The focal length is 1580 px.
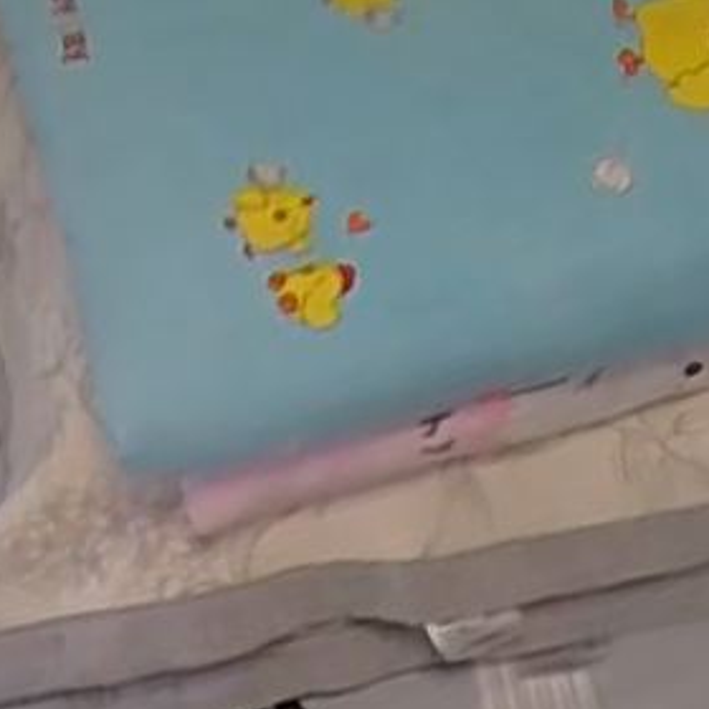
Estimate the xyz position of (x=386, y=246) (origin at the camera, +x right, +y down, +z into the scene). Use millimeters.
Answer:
(11, -39, 566)

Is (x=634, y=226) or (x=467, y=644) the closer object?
(x=634, y=226)

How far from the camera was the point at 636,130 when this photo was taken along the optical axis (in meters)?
0.586

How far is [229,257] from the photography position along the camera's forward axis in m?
0.561

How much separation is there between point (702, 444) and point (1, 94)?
35.5cm

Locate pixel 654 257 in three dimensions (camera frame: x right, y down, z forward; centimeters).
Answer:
(10.9, -3.5, 56.9)

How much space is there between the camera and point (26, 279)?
0.690 m

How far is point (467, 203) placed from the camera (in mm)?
571

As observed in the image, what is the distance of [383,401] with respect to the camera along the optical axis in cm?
58.4

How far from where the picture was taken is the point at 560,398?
639 mm

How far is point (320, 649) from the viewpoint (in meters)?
0.710

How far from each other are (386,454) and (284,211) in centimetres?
11.4

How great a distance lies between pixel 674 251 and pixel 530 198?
56 mm

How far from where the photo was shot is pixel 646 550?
704 millimetres

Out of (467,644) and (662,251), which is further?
(467,644)

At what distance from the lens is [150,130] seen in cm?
58.6

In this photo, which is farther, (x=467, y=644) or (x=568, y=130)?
(x=467, y=644)

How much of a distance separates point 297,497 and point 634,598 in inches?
7.58

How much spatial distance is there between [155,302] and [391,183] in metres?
0.095

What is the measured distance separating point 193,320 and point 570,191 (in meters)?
0.145

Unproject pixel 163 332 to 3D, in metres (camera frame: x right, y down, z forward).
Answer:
(-0.066, -0.008, 0.560)
